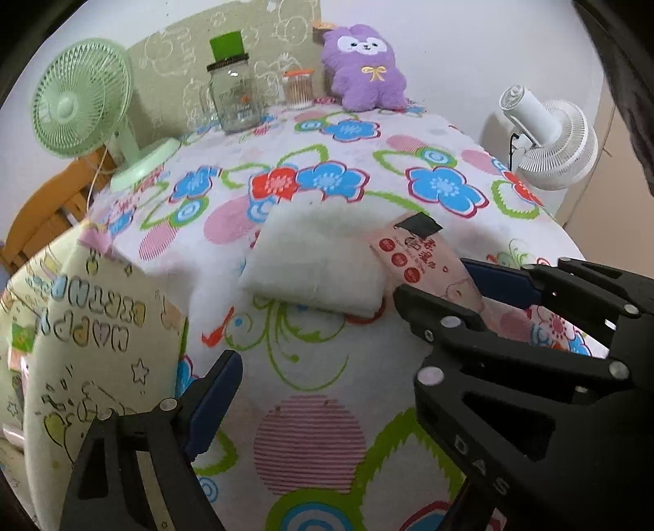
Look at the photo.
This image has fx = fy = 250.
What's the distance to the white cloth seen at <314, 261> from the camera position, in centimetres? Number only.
14.3
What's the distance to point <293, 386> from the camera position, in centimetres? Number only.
12.5
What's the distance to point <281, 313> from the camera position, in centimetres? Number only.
15.0
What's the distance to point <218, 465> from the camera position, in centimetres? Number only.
10.0
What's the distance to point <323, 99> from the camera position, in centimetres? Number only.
41.3
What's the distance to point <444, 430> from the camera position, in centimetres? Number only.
4.8
